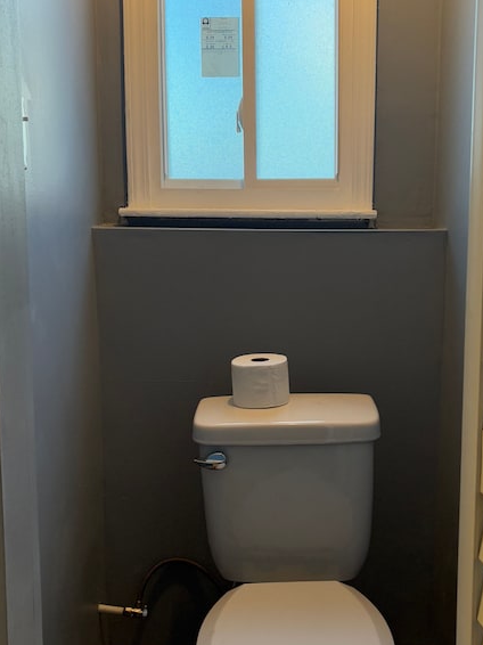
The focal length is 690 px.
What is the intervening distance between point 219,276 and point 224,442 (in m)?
0.45

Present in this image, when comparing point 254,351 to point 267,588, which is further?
point 254,351

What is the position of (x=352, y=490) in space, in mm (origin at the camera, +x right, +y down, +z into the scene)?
(245, 369, 1525)

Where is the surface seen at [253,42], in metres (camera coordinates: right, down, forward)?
(0.03, -0.72, 1.76)

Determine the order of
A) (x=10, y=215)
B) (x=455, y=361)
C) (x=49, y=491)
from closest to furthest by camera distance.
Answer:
(x=10, y=215) < (x=49, y=491) < (x=455, y=361)

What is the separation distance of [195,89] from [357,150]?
17.9 inches

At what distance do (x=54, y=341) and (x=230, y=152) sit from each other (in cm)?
74

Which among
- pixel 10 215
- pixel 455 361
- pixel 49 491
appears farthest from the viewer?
pixel 455 361

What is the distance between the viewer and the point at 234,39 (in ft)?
5.80

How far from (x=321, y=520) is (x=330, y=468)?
12 cm

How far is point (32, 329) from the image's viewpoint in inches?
49.8

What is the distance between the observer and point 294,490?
1.51m

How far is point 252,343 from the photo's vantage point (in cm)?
177

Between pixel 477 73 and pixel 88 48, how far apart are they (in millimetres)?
1146

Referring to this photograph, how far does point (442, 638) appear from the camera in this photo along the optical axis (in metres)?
1.75

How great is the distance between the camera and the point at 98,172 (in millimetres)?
1784

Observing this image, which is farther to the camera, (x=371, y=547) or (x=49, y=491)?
(x=371, y=547)

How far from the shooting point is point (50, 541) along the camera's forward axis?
1360 mm

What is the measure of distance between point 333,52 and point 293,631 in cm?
136

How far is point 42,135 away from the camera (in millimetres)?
1309

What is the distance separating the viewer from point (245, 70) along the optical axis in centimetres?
177

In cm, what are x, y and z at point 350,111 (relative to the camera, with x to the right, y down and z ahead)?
(28, -54, 176)
